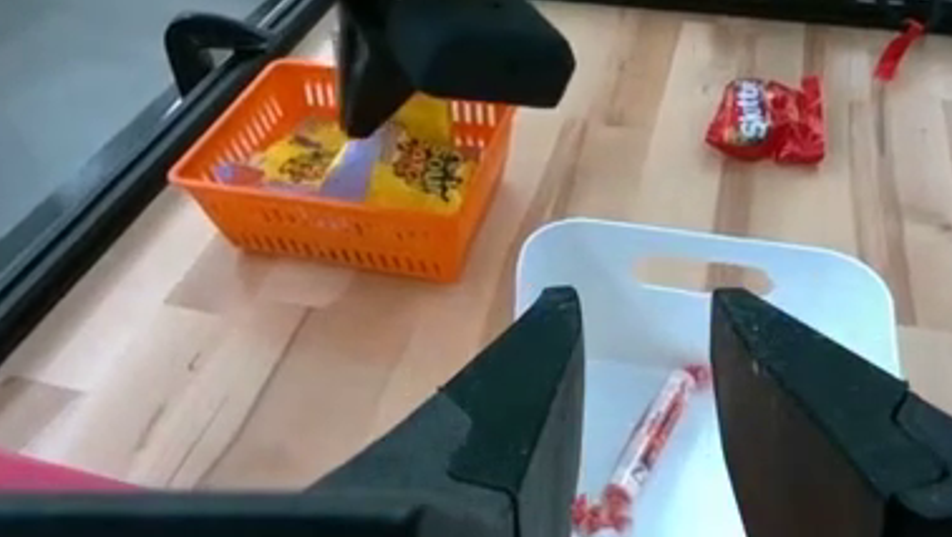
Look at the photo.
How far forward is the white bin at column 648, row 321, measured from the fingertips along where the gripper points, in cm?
20.9 centimetres.
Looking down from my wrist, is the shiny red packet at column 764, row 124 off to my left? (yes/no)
No.
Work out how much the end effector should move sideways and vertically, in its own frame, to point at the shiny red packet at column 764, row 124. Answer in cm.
Right: 9.9 centimetres, then down: 7.7 centimetres.
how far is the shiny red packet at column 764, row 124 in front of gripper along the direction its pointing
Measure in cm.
36.0 centimetres.
